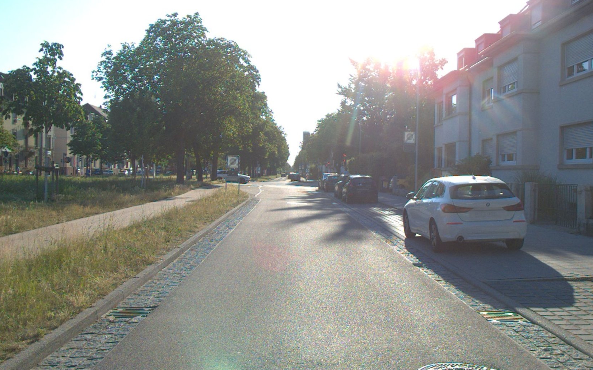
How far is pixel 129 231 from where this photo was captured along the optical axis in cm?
1154

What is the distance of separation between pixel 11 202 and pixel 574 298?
1399cm

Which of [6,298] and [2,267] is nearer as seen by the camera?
[6,298]

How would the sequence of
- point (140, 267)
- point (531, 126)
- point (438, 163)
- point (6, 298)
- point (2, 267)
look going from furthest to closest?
1. point (438, 163)
2. point (531, 126)
3. point (140, 267)
4. point (2, 267)
5. point (6, 298)

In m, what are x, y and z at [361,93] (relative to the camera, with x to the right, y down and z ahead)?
(7.43, -9.96, 66.05)

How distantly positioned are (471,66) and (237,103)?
16718 millimetres

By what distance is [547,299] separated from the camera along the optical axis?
7221 millimetres

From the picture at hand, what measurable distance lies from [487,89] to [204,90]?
18032 millimetres

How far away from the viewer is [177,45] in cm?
3813

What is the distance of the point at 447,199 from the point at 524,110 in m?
14.6

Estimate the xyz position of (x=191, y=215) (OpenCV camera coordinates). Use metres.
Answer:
(-3.05, 0.85, 16.85)

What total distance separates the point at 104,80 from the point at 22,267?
36.2m

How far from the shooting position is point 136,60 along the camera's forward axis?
4177 cm

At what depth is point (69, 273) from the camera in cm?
742

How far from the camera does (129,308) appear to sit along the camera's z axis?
6602 mm

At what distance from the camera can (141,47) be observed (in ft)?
130

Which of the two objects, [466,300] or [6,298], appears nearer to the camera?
[6,298]

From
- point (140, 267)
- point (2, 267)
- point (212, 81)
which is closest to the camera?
point (2, 267)

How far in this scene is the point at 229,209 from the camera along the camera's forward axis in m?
21.2

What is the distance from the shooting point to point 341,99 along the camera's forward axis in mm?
67012

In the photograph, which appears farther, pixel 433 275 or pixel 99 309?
pixel 433 275

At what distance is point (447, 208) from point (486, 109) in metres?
21.0

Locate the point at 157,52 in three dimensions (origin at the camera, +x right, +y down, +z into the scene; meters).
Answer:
(-9.21, -8.41, 38.48)
